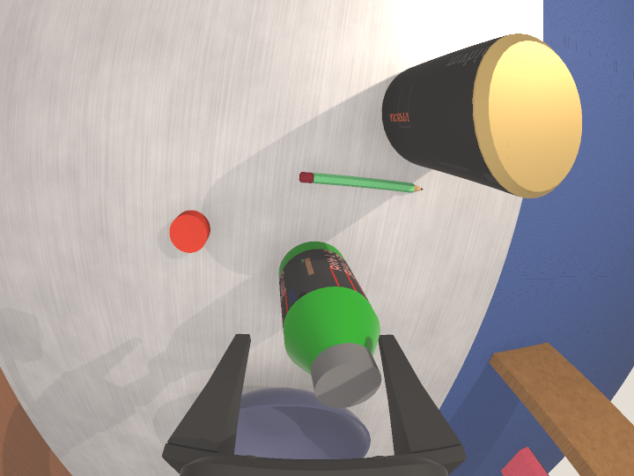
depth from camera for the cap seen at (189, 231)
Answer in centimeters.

19.0 cm

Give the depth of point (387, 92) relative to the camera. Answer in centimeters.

18.2 cm

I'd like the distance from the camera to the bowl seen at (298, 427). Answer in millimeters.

284 mm

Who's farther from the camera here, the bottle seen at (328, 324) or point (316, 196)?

Point (316, 196)

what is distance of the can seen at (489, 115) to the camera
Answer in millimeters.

94 mm

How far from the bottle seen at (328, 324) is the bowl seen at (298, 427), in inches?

8.7 in

